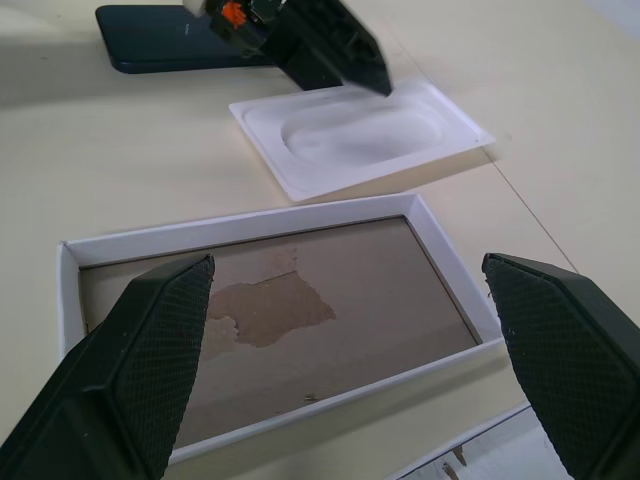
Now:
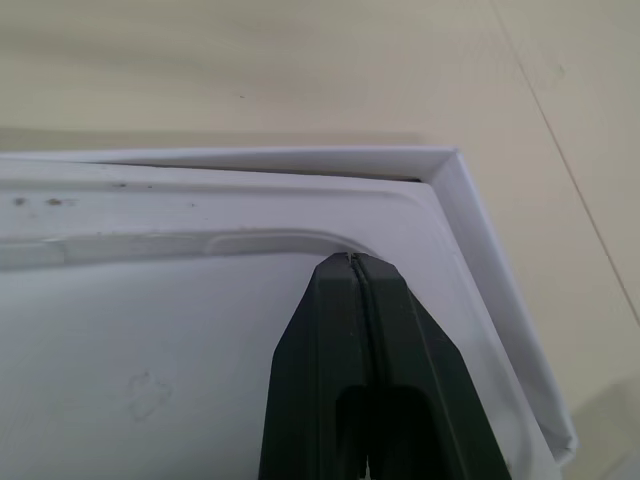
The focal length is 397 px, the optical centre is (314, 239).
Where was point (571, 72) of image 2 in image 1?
[510, 140]
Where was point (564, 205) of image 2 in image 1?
[507, 224]
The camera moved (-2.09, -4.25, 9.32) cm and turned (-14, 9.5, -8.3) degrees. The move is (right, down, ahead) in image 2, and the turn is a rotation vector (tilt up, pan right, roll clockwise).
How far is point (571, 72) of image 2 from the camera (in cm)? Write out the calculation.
Same point in image 1: (510, 140)
Lens distortion: small
Without the rotation = (510, 140) rotated by (14, -9.5, 8.3) degrees = (465, 66)
Parallax in x = 465 - 571 = -106 px
Pixels from centre = 465 - 314 = 151 px
Depth = (focal length * move right - pixels from centre * move ahead) / parallax = (397 * (-2.09) - 151 * 9.32) / (-106) = (-829.73 - 1407.32) / (-106) = -2237.05 / (-106) = 21.1 cm
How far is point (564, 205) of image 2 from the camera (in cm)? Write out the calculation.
Same point in image 1: (507, 224)
Lens distortion: small
Without the rotation = (507, 224) rotated by (14, -9.5, 8.3) degrees = (443, 151)
Parallax in x = 443 - 564 = -121 px
Pixels from centre = 443 - 314 = 129 px
Depth = (focal length * move right - pixels from centre * move ahead) / parallax = (397 * (-2.09) - 129 * 9.32) / (-121) = (-829.73 - 1202.28) / (-121) = -2032.01 / (-121) = 16.8 cm
